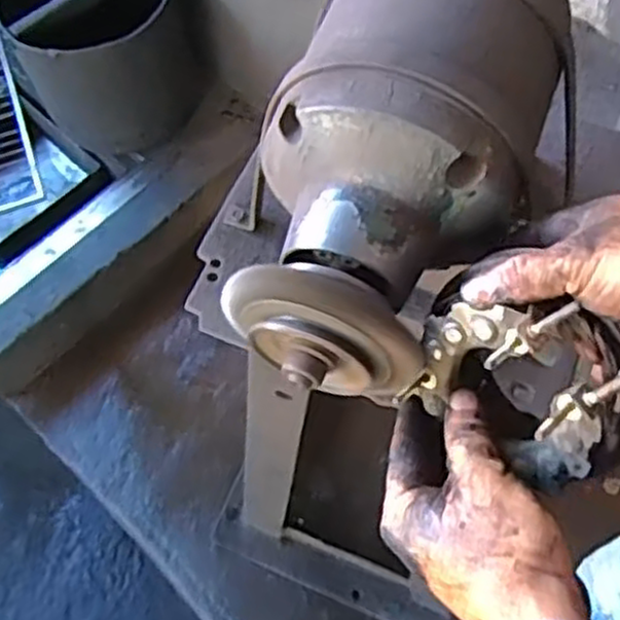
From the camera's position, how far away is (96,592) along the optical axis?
2.034 metres

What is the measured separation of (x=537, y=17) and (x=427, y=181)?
13.6 cm

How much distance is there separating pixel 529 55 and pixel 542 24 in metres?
0.025

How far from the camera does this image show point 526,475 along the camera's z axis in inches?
16.67

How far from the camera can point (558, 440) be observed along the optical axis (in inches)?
15.94

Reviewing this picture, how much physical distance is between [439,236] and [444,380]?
82mm

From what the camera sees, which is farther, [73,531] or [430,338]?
[73,531]

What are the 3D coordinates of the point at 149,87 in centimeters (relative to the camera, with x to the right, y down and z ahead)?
(-28.5, -39.4, 137.5)

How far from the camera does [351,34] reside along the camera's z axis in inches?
18.01

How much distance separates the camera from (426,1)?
1.486 ft

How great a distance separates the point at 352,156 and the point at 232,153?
110.1 centimetres

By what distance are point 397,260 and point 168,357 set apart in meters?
1.070

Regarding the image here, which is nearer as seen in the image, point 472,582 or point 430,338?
point 472,582

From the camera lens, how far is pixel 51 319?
1420 millimetres

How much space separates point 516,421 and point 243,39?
1028 mm

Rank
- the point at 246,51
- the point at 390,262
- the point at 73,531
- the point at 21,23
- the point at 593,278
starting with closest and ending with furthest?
1. the point at 593,278
2. the point at 390,262
3. the point at 21,23
4. the point at 246,51
5. the point at 73,531

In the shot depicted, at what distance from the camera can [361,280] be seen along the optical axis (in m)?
0.430

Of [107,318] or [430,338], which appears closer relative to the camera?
[430,338]

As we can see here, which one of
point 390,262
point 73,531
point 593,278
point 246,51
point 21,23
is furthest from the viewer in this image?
point 73,531

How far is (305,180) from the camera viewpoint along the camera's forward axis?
46.4cm

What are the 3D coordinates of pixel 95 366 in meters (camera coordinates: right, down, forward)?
(-0.382, 0.099, 1.406)

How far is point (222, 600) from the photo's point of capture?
4.108 feet

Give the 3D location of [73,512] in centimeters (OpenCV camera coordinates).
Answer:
(-62.2, 52.9, 210.7)
